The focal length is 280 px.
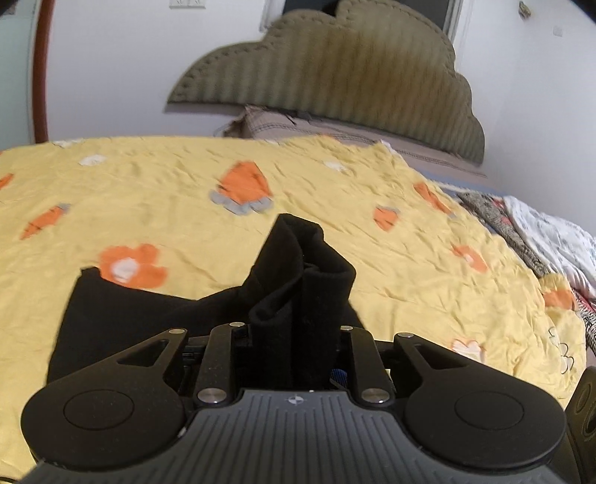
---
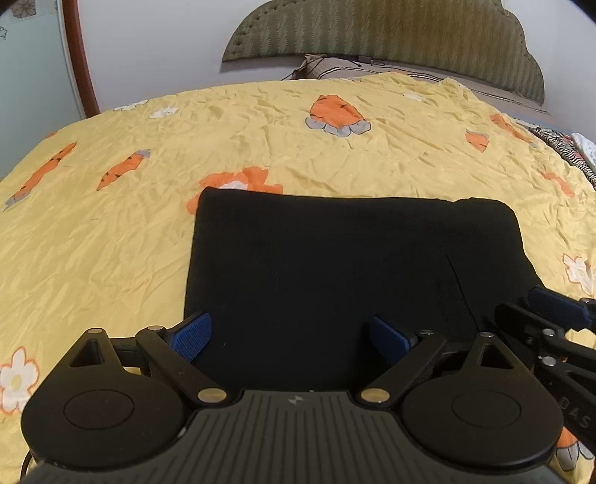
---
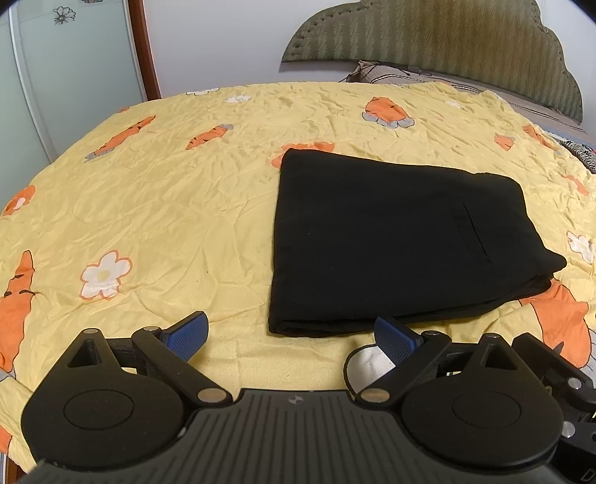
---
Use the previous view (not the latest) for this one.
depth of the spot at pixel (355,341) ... 6.2 inches.
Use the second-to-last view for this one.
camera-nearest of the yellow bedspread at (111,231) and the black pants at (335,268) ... The black pants.
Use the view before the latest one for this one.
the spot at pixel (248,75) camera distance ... 45.2 inches.
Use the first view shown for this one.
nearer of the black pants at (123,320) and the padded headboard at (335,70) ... The black pants.
